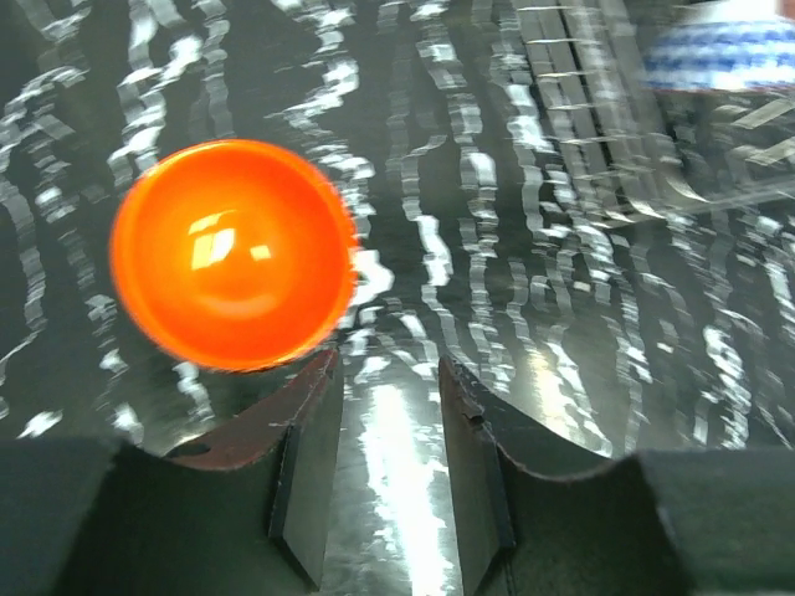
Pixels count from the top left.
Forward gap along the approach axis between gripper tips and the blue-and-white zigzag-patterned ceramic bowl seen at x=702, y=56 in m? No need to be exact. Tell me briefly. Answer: About 0.27 m, forward only.
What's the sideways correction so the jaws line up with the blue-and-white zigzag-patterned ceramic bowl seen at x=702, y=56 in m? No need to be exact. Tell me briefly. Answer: About 0.21 m right.
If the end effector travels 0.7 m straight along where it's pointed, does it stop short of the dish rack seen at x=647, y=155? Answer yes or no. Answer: no
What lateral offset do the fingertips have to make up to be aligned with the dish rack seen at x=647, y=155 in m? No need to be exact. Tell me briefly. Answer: Best guess: 0.22 m right.
